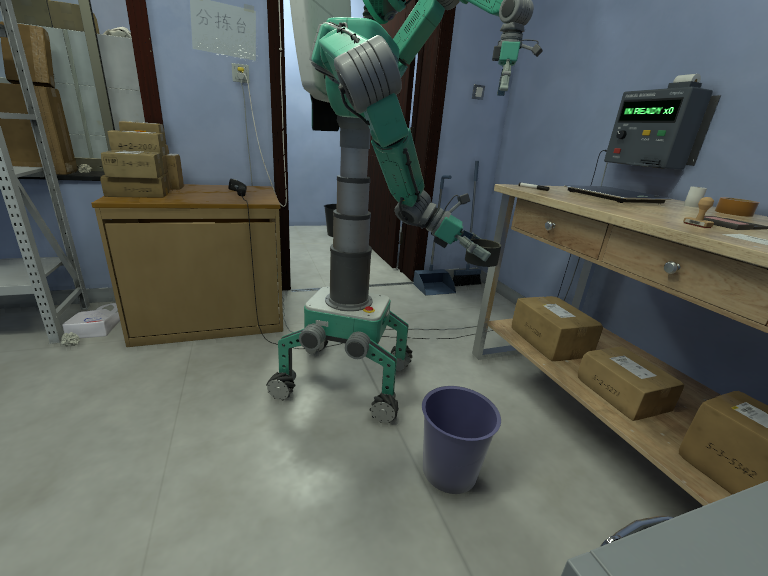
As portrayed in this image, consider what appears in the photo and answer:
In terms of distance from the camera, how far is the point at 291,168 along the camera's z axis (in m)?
3.964

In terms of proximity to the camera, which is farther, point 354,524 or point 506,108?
point 506,108

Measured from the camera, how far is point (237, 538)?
3.352 feet

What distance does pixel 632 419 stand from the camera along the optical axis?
4.109 feet

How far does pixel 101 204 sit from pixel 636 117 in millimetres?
2303

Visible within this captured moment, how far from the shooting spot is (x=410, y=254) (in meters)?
2.876

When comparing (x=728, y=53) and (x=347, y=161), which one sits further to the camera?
(x=728, y=53)

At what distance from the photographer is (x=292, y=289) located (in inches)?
101.55

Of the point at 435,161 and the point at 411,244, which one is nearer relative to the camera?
the point at 435,161

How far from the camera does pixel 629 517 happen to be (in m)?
1.167

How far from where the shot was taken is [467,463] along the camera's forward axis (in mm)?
1123

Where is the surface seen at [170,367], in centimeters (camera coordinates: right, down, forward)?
(-97.1, 36.1, 169.0)

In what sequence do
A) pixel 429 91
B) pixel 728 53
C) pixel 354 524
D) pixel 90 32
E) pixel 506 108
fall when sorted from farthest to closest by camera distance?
pixel 506 108 → pixel 429 91 → pixel 90 32 → pixel 728 53 → pixel 354 524

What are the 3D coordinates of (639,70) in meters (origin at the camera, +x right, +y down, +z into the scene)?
(1.180, -1.004, 1.716)

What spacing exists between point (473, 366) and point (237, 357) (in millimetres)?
1165

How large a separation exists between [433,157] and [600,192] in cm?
133.3

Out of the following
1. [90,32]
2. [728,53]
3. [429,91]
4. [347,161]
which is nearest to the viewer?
[347,161]

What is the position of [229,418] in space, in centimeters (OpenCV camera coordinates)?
(-59.4, 50.2, 142.9)

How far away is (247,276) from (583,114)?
1978 mm

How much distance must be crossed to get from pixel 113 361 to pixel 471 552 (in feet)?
5.486

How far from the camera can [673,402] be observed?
4.239ft

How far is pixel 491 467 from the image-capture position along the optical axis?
4.285 ft

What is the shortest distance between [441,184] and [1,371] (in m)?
2.494
